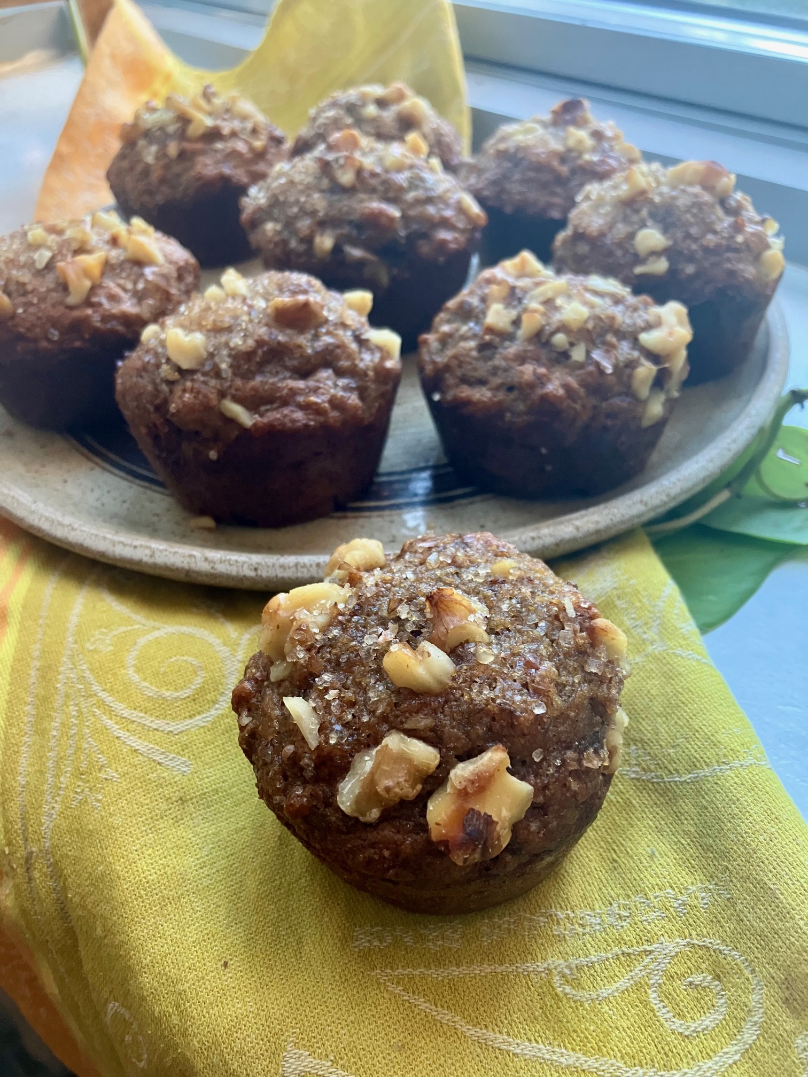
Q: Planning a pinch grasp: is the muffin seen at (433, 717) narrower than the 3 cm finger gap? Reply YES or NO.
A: NO.
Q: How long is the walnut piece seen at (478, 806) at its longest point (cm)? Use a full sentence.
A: Tip to tip, the walnut piece seen at (478, 806) measures about 2.0 cm.
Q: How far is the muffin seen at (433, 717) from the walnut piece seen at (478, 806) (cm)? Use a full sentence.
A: The walnut piece seen at (478, 806) lies at a distance from the muffin seen at (433, 717) of about 1.7 cm.
